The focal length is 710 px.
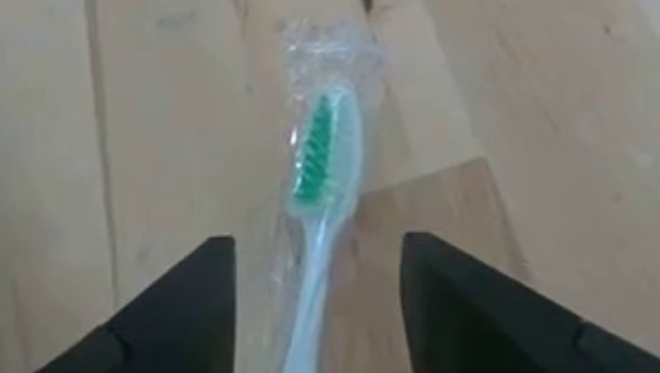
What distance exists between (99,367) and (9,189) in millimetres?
104

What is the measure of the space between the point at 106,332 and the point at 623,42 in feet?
0.362

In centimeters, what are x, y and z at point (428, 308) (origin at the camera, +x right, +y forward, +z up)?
(1.3, 9.6, -1.6)

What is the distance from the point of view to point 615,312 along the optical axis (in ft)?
0.408

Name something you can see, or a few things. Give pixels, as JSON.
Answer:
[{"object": "clear wrapper", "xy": [310, 211]}]

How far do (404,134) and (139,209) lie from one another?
56 millimetres

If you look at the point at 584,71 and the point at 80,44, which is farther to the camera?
the point at 80,44

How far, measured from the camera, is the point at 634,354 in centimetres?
7.2

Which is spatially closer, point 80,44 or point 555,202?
point 555,202

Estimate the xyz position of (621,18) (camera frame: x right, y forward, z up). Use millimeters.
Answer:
(55, 139, 32)

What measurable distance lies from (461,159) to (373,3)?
39 mm

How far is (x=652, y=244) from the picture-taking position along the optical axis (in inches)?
4.98

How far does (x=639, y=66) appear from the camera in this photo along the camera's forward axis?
13.6 centimetres

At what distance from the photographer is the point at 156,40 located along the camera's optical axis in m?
0.157

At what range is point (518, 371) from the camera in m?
0.073

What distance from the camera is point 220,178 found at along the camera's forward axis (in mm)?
144

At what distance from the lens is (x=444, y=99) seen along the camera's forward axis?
0.462 ft
